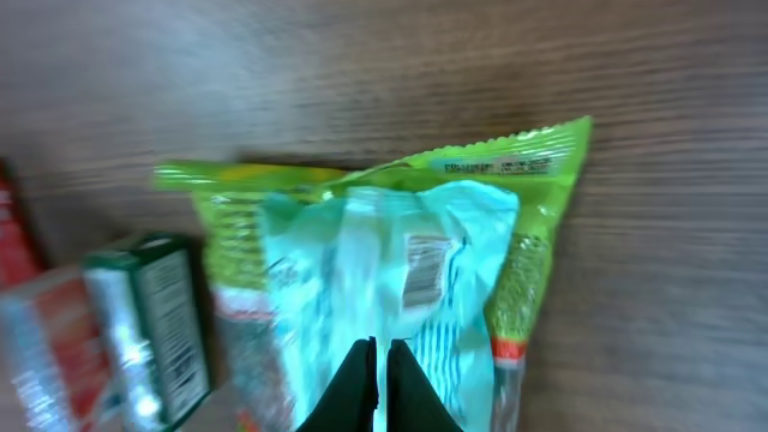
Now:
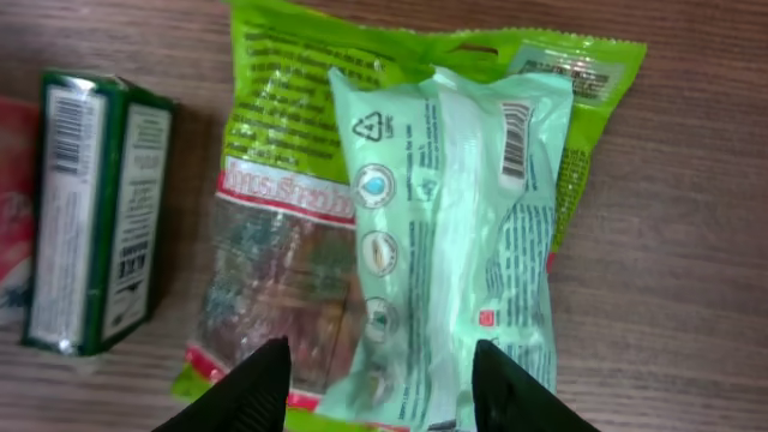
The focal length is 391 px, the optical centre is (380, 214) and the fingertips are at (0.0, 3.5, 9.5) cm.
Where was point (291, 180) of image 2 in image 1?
[264, 298]
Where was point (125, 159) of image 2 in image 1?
[148, 305]
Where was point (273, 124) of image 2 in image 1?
[241, 258]
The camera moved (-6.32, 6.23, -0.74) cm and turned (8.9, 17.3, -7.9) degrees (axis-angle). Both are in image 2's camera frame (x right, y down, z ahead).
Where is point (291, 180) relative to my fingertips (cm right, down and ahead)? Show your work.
Same point in image 1: (264, 298)
Lens distortion: small
Corrected for the turn = (264, 298) rotated by (-8.9, -17.3, 7.9) degrees = (90, 354)
Parallax in x = 90 - 291 = -201 px
Pixels from centre = 90 - 380 = -290 px
Depth = (focal length * move right - pixels from centre * move ahead) / parallax = (391 * (-6.32) - (-290) * (-0.74)) / (-201) = (-2471.12 - 214.6) / (-201) = -2685.72 / (-201) = 13.4 cm
Right of the camera = (x - centre x) * depth / focal length = (291 - 380) * 13.4 / 391 = -3.1 cm
Down from the camera = (y - centre y) * depth / focal length = (180 - 214) * 13.4 / 391 = -1.2 cm
Offset = (right, down, depth) - fingertips = (-3.1, -1.2, 13.4) - (0.0, 3.5, 9.5) = (-3.1, -4.7, 3.9) cm
Would the fingertips close on that exact spot? no
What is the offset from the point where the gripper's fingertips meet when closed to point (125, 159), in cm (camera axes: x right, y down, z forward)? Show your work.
Same point in image 1: (148, 305)
Lens distortion: small
Corrected for the turn = (148, 305) rotated by (-8.9, -17.3, 7.9) degrees = (-96, 355)
Parallax in x = -96 - 125 = -221 px
Pixels from centre = -96 - 380 = -476 px
Depth = (focal length * move right - pixels from centre * move ahead) / parallax = (391 * (-6.32) - (-476) * (-0.74)) / (-221) = (-2471.12 - 352.24) / (-221) = -2823.36 / (-221) = 12.8 cm
Right of the camera ≈ -8.5 cm
Down from the camera ≈ -1.8 cm
Offset = (right, down, depth) - fingertips = (-8.5, -1.8, 12.8) - (0.0, 3.5, 9.5) = (-8.5, -5.3, 3.3) cm
Would the fingertips close on that exact spot? no
